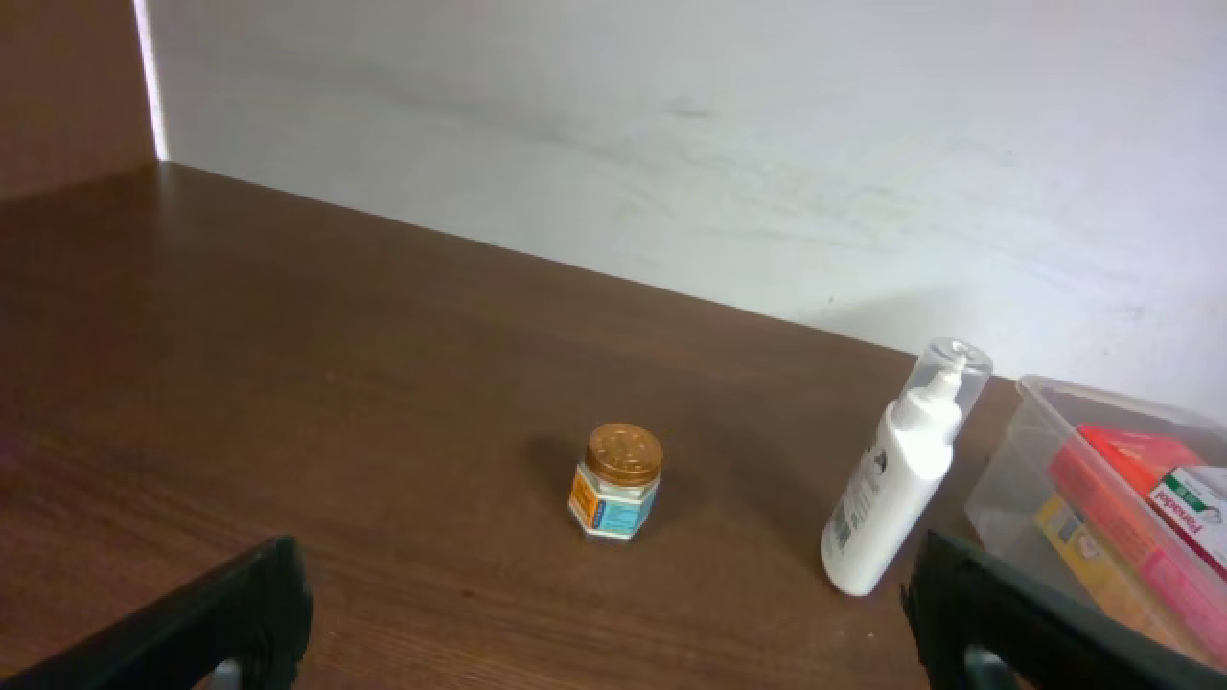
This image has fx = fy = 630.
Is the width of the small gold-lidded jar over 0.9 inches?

Yes.

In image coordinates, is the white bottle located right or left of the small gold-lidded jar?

Right.

